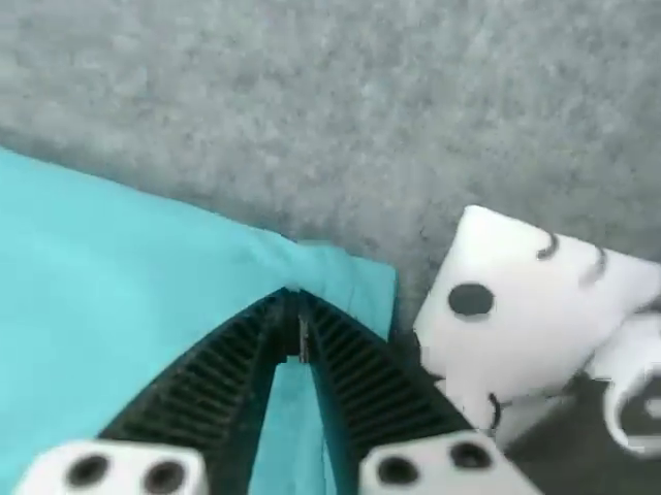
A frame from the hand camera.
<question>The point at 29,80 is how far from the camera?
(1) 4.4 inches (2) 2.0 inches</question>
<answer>1</answer>
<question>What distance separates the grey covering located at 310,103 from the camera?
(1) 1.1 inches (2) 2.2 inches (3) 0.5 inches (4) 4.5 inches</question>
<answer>4</answer>
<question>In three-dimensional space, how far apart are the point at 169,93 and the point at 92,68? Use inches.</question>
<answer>0.7 inches.</answer>
